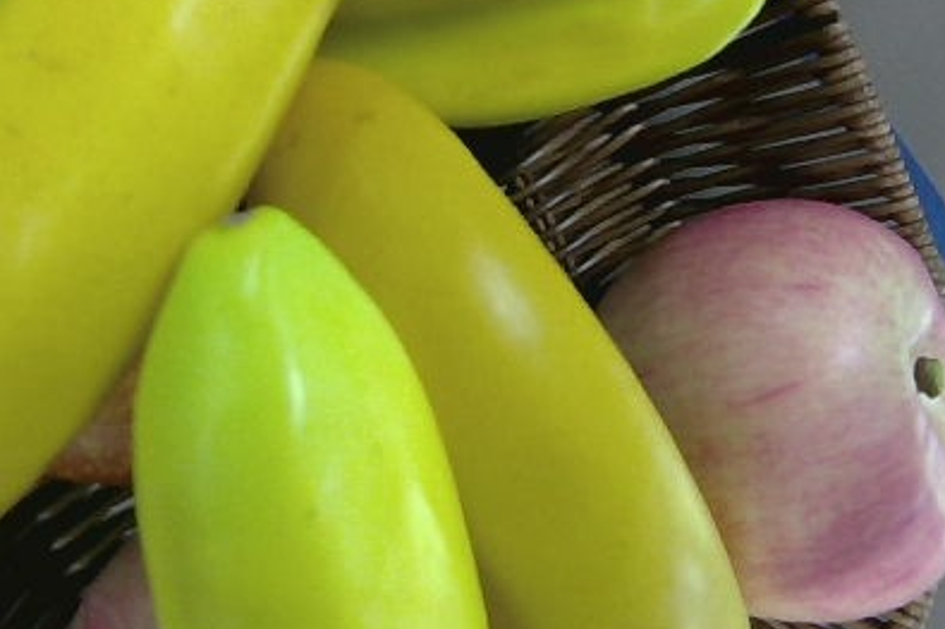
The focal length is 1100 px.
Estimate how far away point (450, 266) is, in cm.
14.7
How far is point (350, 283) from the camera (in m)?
0.13
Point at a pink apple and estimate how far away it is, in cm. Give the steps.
Location: (785, 331)
Edge pixels: (721, 208), (917, 593)
Size in pixels = √((917 − 721)² + (593 − 208)²) = 432 px
Actual size ≈ 7.9 cm
Distance from the camera = focal length × actual size / size in pixels = 1100 × 7.9 / 432 = 20.1 cm
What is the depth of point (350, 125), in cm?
15.3
